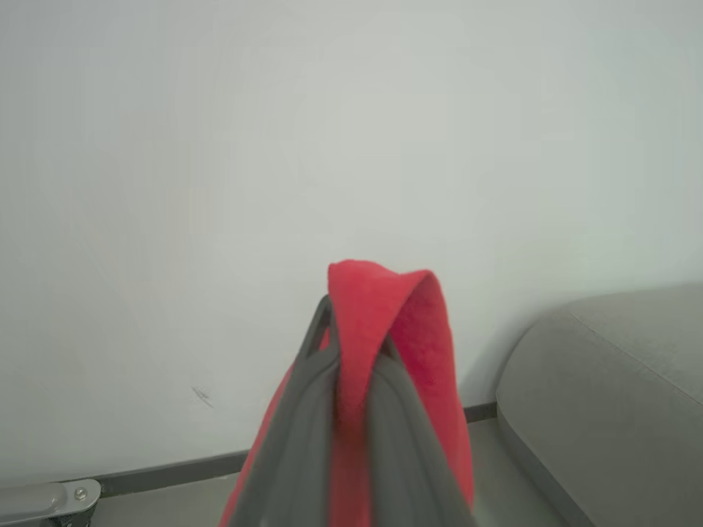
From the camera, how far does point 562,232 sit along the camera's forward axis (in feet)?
1.898

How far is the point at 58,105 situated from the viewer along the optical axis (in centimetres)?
32.0

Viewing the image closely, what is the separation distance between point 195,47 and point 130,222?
19.2cm

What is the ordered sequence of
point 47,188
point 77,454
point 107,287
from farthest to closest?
point 77,454
point 107,287
point 47,188

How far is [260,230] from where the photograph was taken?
17.04 inches

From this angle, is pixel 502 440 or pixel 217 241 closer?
pixel 217 241

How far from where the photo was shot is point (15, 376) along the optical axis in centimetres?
41.7

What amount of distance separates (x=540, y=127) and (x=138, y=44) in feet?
1.574

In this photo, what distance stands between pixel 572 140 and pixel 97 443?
79.2 centimetres

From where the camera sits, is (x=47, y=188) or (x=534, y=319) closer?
(x=47, y=188)

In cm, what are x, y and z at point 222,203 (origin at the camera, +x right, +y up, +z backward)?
(-14.5, 6.7, -40.5)

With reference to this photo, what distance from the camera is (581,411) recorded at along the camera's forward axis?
1.621ft

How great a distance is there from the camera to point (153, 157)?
1.193ft

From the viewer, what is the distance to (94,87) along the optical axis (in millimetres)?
323

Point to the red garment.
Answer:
[390,323]

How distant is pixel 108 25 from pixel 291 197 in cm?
23.0

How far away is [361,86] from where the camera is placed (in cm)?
39.1

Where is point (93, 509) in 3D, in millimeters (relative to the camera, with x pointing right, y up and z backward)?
(-355, -339, -488)
